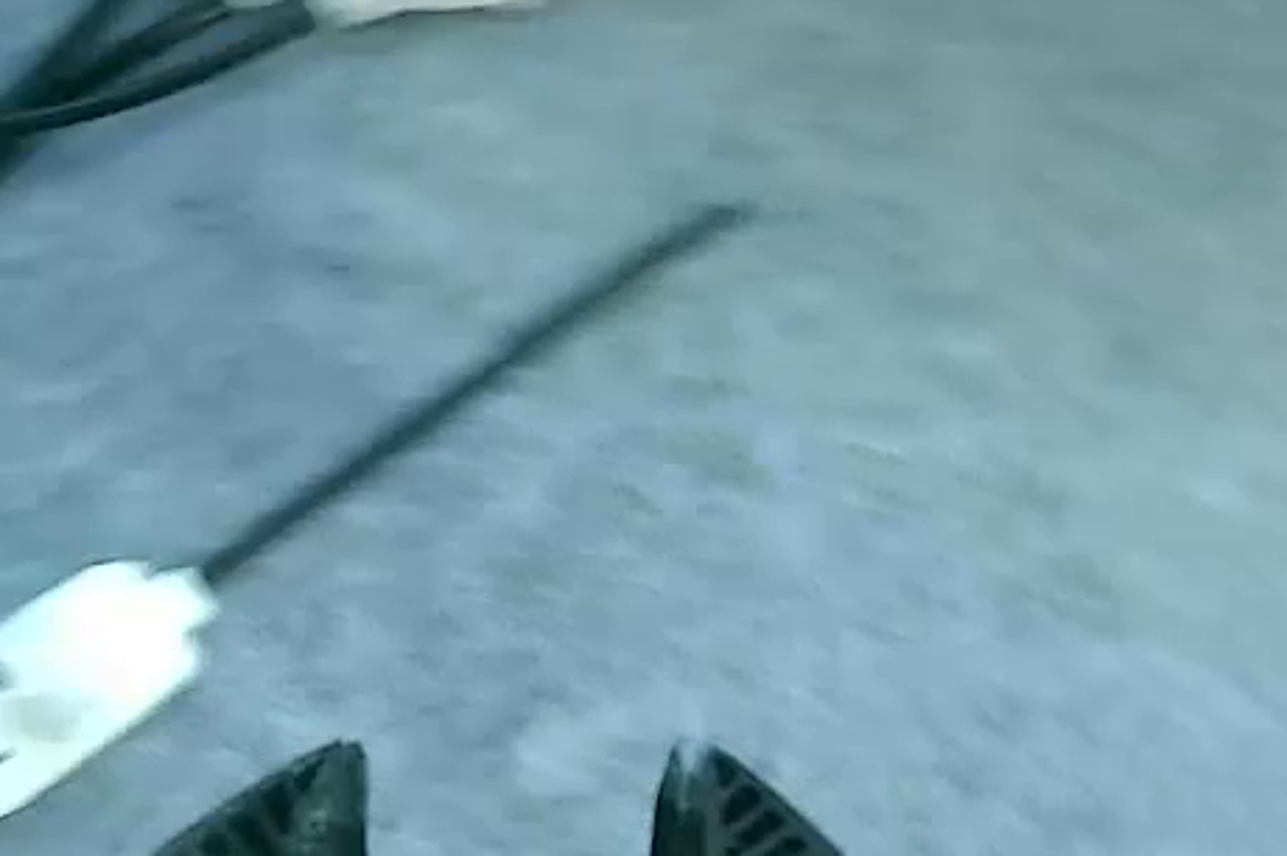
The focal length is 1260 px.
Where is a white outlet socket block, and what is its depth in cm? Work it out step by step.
Pixel: (99, 650)
Endpoints: (17, 614), (111, 743)
Size in the image = sqrt((111 - 17)**2 + (743 - 614)**2) = 160 px
Actual size ~ 3.1 cm
Depth = focal length * actual size / size in the image = 1260 * 3.1 / 160 = 24.4 cm
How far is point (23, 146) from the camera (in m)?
0.253
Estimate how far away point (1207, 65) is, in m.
0.262
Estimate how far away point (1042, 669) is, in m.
0.262
